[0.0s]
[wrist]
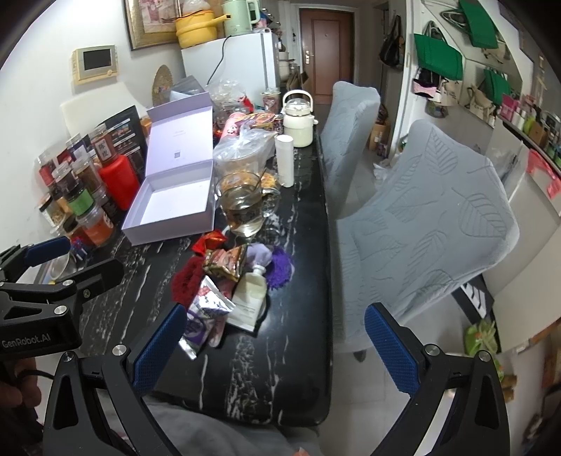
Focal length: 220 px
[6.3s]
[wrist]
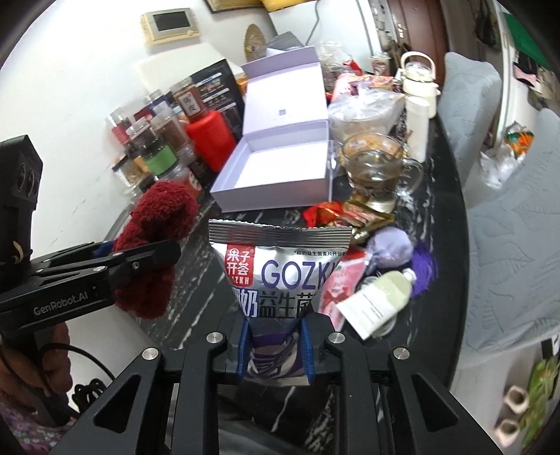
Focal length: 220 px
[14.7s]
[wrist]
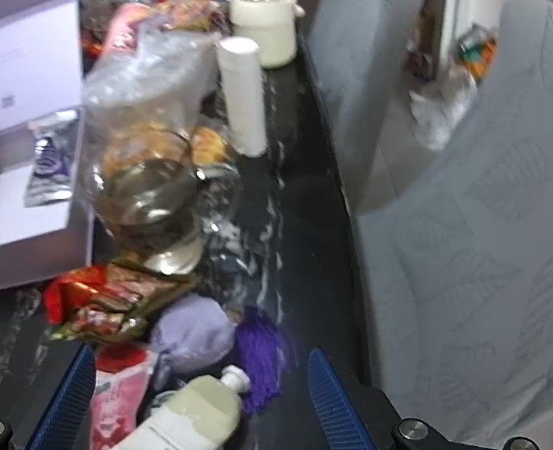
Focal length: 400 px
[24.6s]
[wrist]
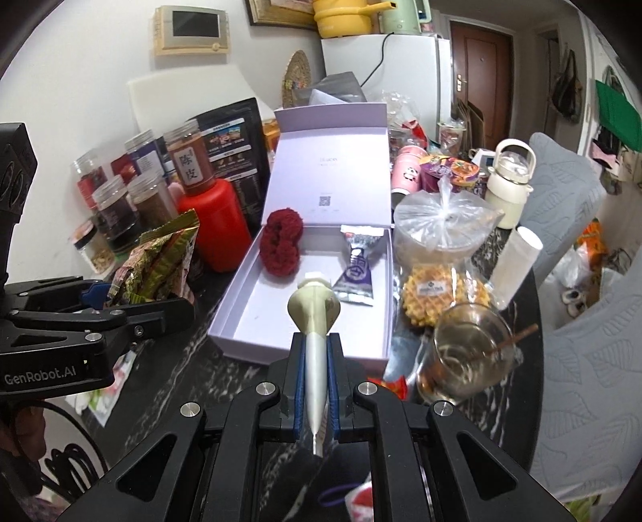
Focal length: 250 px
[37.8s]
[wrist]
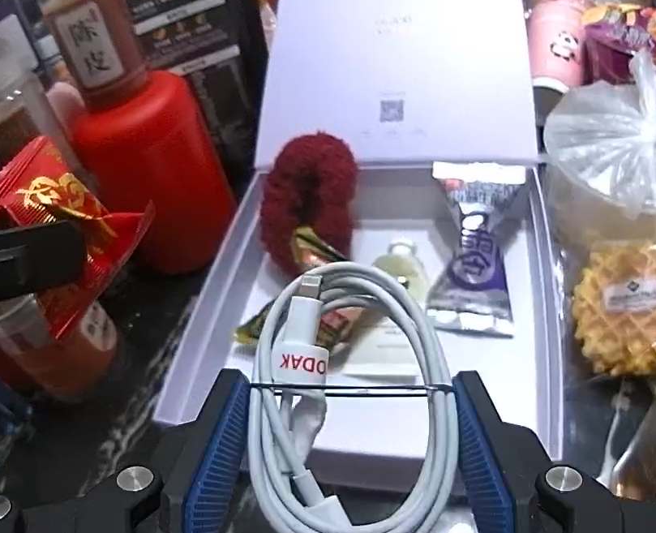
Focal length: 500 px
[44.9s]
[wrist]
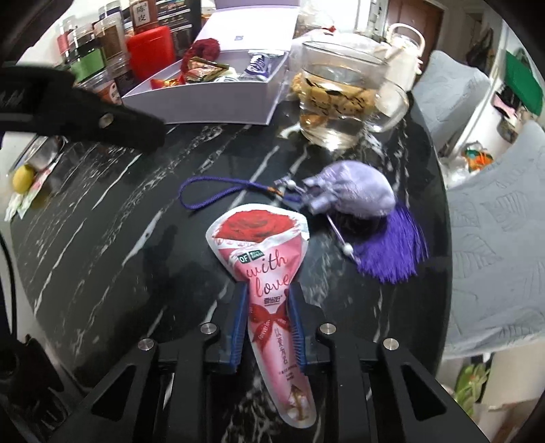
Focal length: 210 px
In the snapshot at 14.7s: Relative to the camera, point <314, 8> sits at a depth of 288cm.
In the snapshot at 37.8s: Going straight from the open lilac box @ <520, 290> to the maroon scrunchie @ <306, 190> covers 17cm.
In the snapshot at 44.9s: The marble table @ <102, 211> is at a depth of 17cm.
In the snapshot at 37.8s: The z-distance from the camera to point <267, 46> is 41cm.
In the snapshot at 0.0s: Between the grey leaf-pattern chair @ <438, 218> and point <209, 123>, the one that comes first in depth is the grey leaf-pattern chair @ <438, 218>.
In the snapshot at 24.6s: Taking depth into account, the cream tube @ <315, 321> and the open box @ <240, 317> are 28cm apart.
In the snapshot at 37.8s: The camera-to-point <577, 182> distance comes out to 28cm.
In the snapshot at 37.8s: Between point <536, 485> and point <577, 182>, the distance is 26cm.
